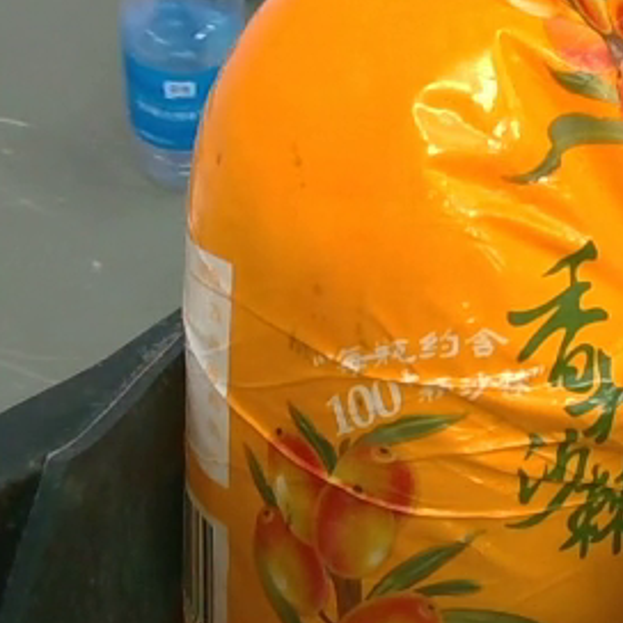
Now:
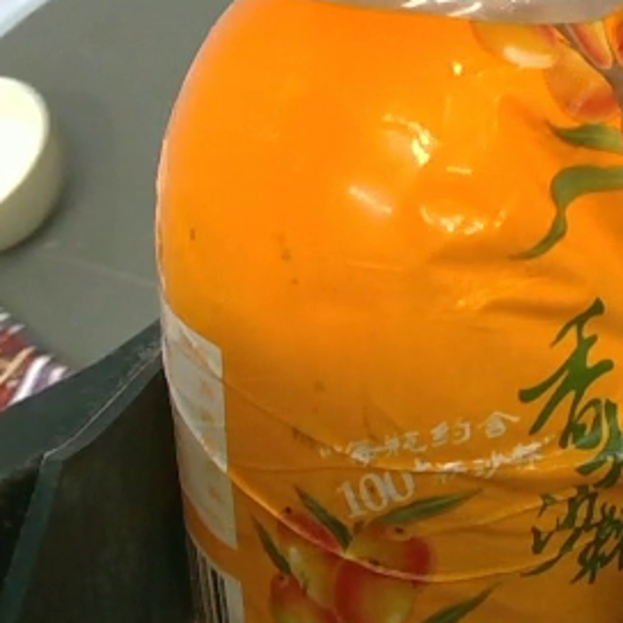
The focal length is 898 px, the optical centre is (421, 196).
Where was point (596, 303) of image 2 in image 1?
moved
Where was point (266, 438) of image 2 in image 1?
moved
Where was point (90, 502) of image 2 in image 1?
on the gripper
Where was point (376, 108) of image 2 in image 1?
moved
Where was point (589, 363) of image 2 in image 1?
moved
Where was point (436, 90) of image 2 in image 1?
moved
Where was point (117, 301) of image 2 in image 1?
out of view
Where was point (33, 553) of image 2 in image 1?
on the gripper
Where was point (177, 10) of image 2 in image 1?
out of view
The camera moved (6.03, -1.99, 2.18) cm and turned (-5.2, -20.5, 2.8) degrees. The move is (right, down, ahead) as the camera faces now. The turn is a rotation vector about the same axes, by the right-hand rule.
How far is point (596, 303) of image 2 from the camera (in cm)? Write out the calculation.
Match in image 1: it moved, so can't triangulate
Estimated depth ≈ 8.4 cm
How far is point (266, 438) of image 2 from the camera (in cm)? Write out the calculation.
Match in image 1: it moved, so can't triangulate
Estimated depth ≈ 8.5 cm
